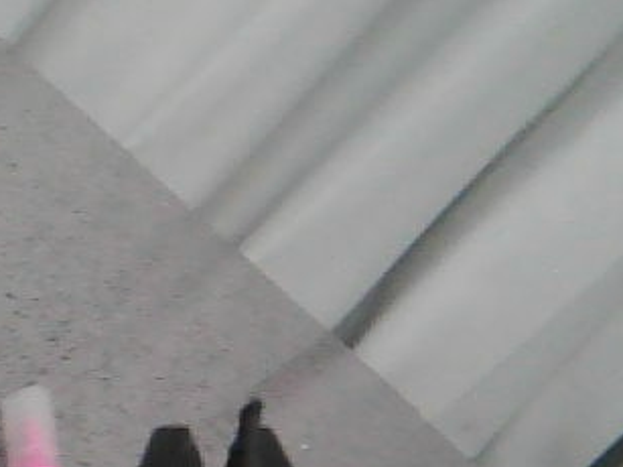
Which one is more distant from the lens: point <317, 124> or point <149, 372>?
point <317, 124>
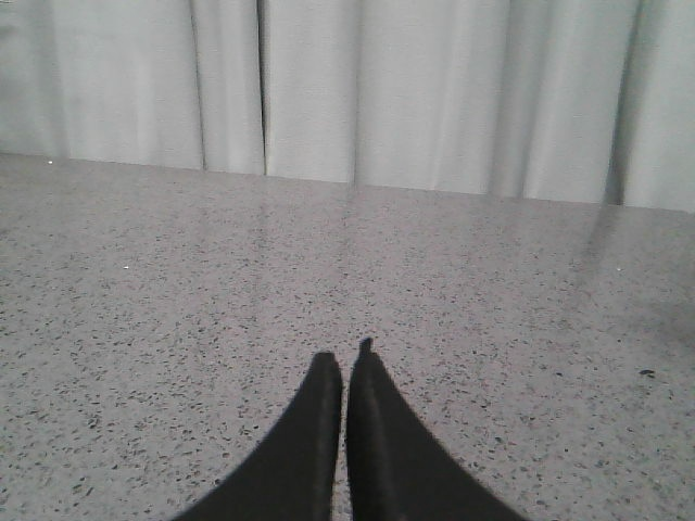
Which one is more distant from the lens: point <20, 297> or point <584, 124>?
point <584, 124>
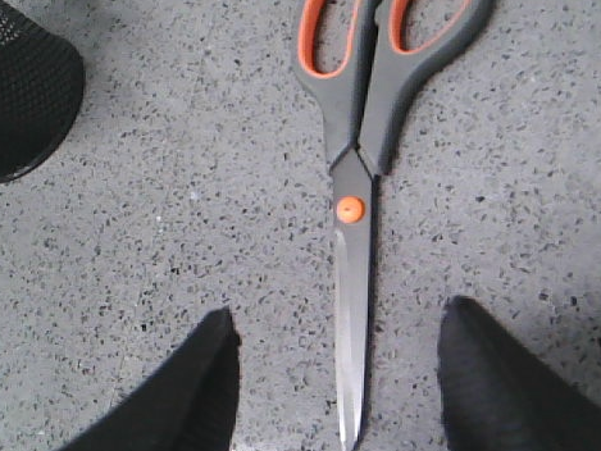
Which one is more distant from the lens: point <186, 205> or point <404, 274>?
point <186, 205>
